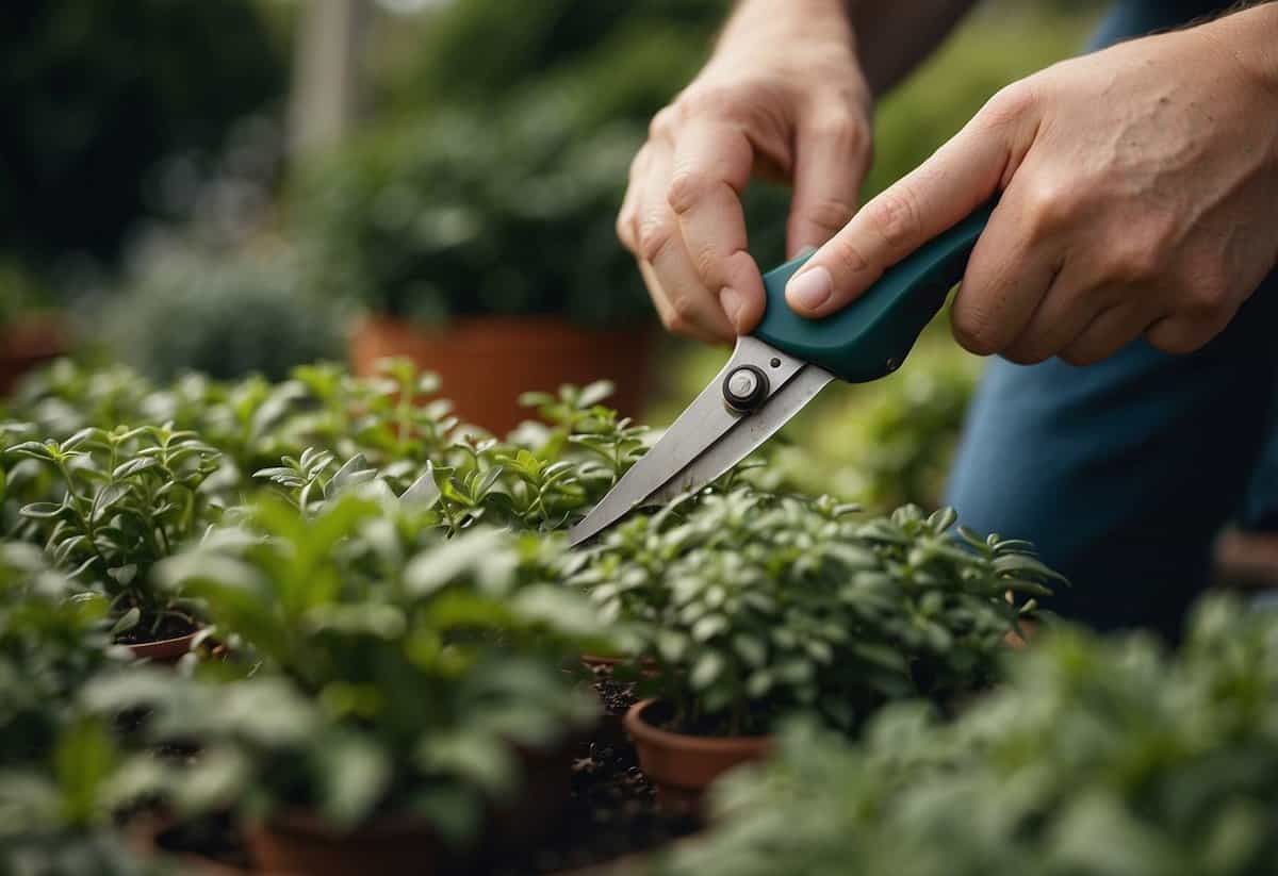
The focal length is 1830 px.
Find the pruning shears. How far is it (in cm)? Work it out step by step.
Pixel: (791, 373)
Opposite edges: (569, 538), (990, 212)
Apparent span = sqrt((990 - 569)^2 + (538 - 212)^2) = 532 px
Physical span ≈ 15.0 cm
Depth = focal length * physical span / apparent span = 1830 * 15.0 / 532 = 51.6 cm
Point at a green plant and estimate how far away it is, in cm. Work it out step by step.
Pixel: (369, 666)
Opposite edges: (96, 686), (599, 637)
Apparent span = sqrt((599 - 96)^2 + (686 - 637)^2) = 505 px
Physical span ≈ 10.9 cm
Depth = focal length * physical span / apparent span = 1830 * 10.9 / 505 = 39.5 cm
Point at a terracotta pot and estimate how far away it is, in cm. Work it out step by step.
Pixel: (511, 360)
Opposite edges: (350, 350), (650, 370)
Apparent span = sqrt((650 - 350)^2 + (370 - 350)^2) = 301 px
Physical span ≈ 17.4 cm
Depth = focal length * physical span / apparent span = 1830 * 17.4 / 301 = 105.8 cm
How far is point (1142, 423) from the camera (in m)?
0.753
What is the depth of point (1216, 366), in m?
0.748
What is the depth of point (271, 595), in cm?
40.1
